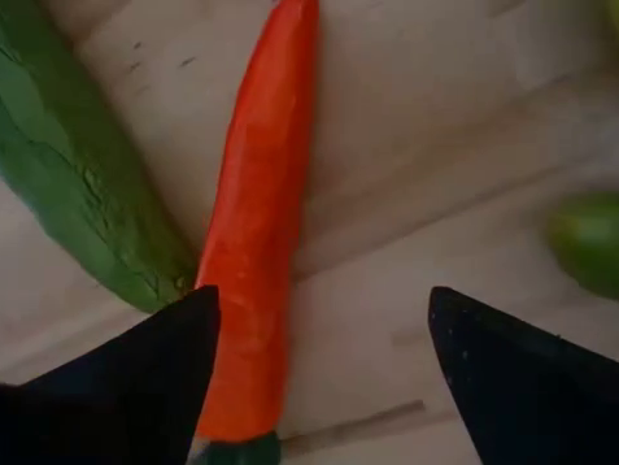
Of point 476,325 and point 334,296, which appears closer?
point 476,325

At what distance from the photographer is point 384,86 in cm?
12.8

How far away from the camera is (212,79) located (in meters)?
0.138

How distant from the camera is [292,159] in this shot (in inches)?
5.04

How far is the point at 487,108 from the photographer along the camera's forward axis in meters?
0.124

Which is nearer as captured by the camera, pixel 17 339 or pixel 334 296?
pixel 334 296

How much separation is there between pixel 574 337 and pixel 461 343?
69 millimetres

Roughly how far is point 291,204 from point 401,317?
0.055 meters

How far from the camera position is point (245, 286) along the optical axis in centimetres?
13.3

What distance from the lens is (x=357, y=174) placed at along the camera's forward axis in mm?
137

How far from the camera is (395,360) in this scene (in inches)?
5.97

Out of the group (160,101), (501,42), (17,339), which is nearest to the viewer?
(501,42)

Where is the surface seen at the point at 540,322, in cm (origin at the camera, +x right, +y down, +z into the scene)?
(7.4, 2.9, 13.8)

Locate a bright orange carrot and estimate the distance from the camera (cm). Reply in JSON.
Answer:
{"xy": [256, 212], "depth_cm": 12.8}

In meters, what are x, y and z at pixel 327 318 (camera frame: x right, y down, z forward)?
(0.006, 0.031, 0.152)

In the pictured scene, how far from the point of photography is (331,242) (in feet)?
0.474

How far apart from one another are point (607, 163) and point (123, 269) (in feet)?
0.488

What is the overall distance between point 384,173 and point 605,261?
2.48 inches
